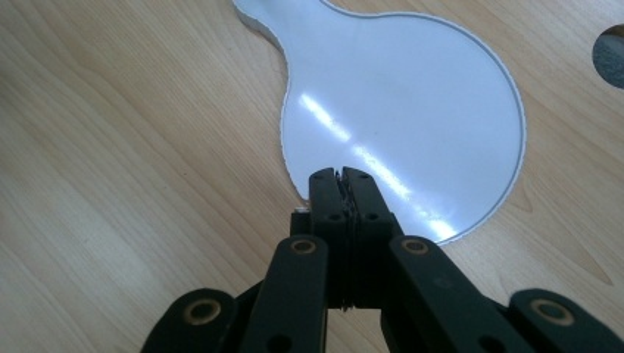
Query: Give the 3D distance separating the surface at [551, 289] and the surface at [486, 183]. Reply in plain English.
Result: The distance of the surface at [551, 289] from the surface at [486, 183] is about 9 cm.
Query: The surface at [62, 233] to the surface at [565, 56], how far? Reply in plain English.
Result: A string stretched from the surface at [62, 233] to the surface at [565, 56] would measure 40 cm.
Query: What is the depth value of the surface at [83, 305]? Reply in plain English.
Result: Looking through the camera, the surface at [83, 305] is about 24 cm away.
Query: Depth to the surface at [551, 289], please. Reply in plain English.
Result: Relative to the camera, the surface at [551, 289] sits at a depth of 22 cm.
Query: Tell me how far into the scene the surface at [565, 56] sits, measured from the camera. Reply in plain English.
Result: The surface at [565, 56] is at a depth of 24 cm.
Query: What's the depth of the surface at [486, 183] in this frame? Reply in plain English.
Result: The surface at [486, 183] sits 22 cm from the camera.
